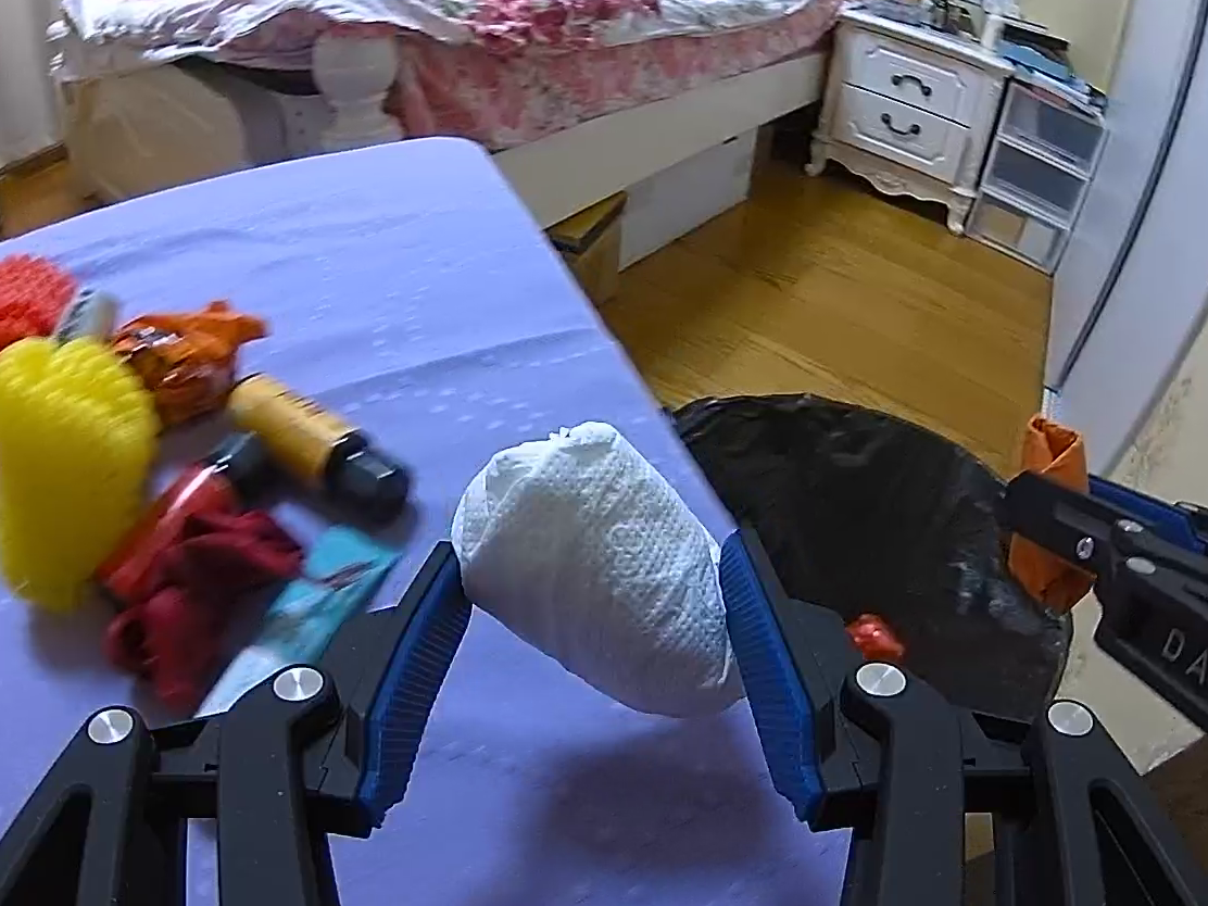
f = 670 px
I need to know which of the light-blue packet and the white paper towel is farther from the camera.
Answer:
The light-blue packet
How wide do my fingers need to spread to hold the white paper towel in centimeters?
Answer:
Around 3.5 centimetres
